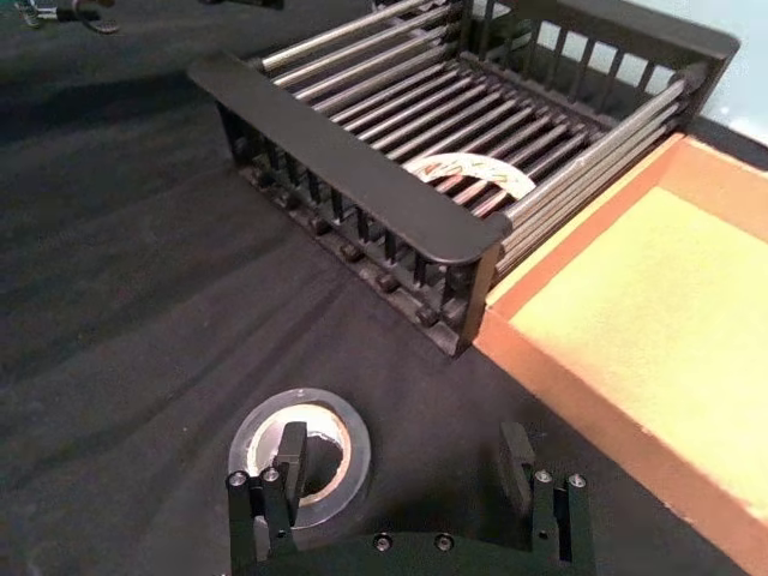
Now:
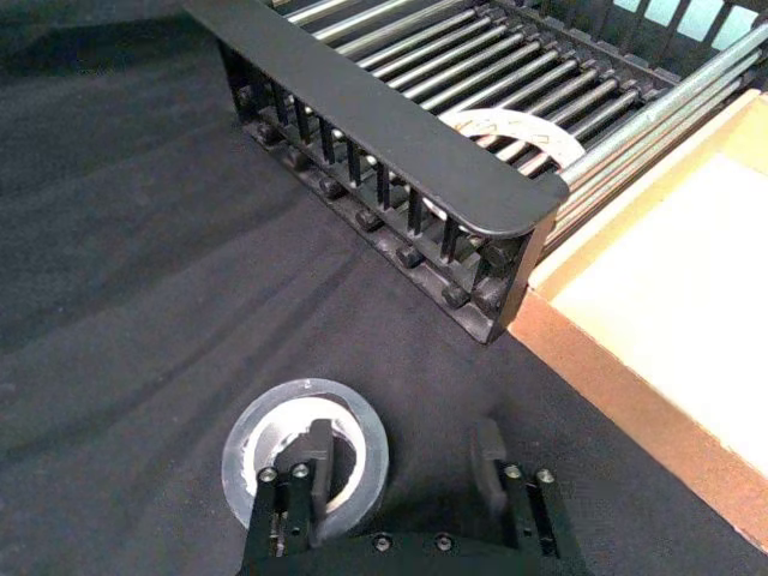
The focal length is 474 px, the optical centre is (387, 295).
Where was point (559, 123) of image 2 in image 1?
[516, 163]
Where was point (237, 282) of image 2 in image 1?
[236, 309]
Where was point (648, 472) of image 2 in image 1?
[594, 460]
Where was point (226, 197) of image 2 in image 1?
[225, 234]
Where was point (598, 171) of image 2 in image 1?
[539, 207]
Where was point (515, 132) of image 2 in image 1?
[478, 173]
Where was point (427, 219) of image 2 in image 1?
[402, 250]
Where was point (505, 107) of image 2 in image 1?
[469, 151]
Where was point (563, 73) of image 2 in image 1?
[520, 119]
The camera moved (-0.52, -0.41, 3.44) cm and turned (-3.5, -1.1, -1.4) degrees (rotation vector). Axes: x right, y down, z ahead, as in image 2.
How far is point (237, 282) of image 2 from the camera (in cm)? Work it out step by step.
Match in image 1: (236, 309)
Lens distortion: small
With the camera's turn undone = (236, 309) rotated by (3.5, 1.1, 1.4) degrees = (246, 276)
Shift in x = 246 - 237 = 9 px, too small to triangulate
Depth by eye ~ 24.0 cm
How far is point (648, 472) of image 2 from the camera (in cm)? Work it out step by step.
Match in image 1: (594, 460)
Lens distortion: small
With the camera's turn undone = (594, 460) rotated by (3.5, 1.1, 1.4) degrees = (597, 434)
Shift in x = 597 - 648 = -51 px
Pixels from centre = 597 - 387 = 210 px
Depth = (focal length * move right - pixels from centre * move ahead) / shift = (474 * (-0.52) - 210 * 3.44) / (-51) = (-246.48 - 722.4) / (-51) = -968.88 / (-51) = 19.0 cm
